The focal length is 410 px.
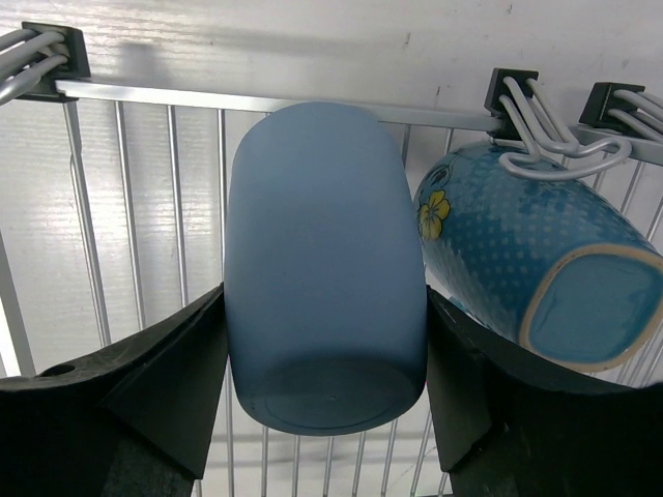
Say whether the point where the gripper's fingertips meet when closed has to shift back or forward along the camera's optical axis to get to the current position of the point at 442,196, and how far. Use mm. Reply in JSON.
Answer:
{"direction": "forward", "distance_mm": 42}

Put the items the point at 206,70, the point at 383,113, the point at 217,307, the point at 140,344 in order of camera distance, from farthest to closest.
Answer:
1. the point at 206,70
2. the point at 383,113
3. the point at 217,307
4. the point at 140,344

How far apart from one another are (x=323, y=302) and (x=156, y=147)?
185 mm

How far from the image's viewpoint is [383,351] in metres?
0.112

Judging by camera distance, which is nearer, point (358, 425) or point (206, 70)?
point (358, 425)

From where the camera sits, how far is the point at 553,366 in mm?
80

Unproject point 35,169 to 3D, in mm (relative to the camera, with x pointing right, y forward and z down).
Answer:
(-182, 241, -46)

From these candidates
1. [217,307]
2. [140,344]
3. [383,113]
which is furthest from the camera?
[383,113]

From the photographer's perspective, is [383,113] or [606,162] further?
[383,113]

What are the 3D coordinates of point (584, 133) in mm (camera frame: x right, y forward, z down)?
(105, 173, -49)

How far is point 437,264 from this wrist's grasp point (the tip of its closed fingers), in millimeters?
69

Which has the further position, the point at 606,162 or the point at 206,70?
the point at 206,70

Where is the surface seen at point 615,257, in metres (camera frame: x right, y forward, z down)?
(0.089, 0.130, 0.004)

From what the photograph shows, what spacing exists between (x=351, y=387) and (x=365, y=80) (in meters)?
0.186

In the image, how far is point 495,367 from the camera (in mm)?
77

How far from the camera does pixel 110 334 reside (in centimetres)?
29.1

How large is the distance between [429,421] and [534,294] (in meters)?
0.265

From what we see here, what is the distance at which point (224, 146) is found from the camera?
9.59 inches

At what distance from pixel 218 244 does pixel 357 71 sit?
14.1 cm

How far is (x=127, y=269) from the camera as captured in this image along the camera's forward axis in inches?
10.74

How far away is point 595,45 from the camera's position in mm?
248

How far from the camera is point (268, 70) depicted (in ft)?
0.770

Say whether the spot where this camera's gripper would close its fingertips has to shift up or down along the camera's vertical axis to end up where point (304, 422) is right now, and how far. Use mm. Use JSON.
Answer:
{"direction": "down", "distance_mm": 40}

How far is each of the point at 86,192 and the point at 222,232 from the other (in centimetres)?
8.4

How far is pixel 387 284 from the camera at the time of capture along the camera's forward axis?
0.387 ft

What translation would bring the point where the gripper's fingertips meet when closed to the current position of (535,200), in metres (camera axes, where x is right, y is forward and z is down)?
(0.079, 0.003, -0.036)

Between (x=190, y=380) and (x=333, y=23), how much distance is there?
8.13 inches
